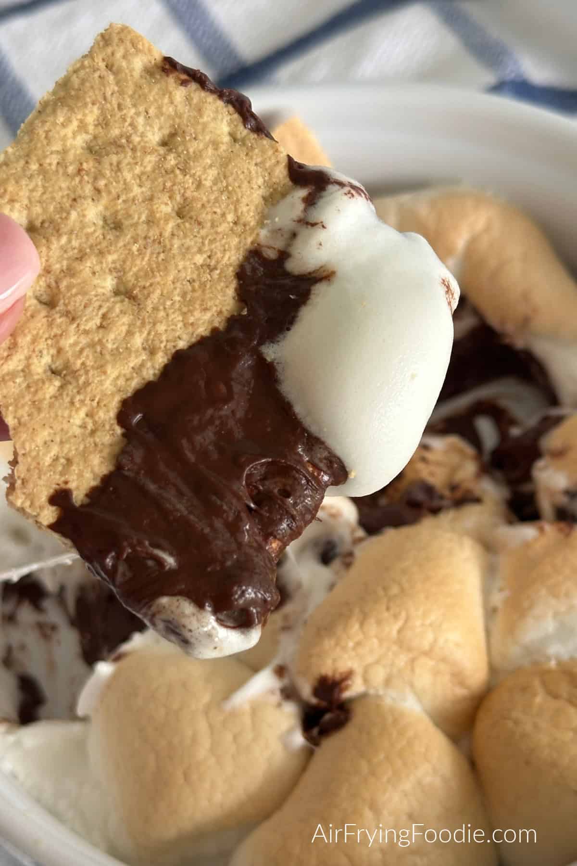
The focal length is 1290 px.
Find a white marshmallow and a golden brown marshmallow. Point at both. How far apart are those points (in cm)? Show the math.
White marshmallow: at (362, 330), depth ~ 16.8 cm
Golden brown marshmallow: at (404, 625), depth ~ 21.6 cm
Difference across the image ~ 4.7 cm
Depth difference = 21.6 - 16.8 = 4.8 cm
Straight-line distance = sqrt(difference across the image**2 + depth difference**2) = sqrt(4.7**2 + 4.8**2) = 6.7 cm
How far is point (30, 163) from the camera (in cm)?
17.2
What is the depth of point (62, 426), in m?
0.165
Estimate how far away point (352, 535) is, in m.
0.233
